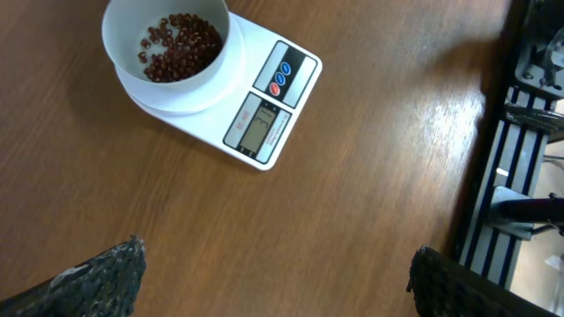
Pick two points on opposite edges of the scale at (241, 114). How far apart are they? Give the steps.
Actual span: about 15.3 cm
Edges: (187, 132), (244, 19)
Span in the image = sqrt((244 - 187)^2 + (132 - 19)^2) = 127 px
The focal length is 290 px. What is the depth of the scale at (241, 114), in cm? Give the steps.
Depth = focal length * actual span / span in the image = 290 * 15.3 / 127 = 34.9 cm
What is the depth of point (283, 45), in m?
0.340
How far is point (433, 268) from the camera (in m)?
0.087
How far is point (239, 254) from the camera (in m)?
0.317
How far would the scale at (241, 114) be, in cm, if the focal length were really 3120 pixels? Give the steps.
Depth = focal length * actual span / span in the image = 3120 * 15.3 / 127 = 375.9 cm
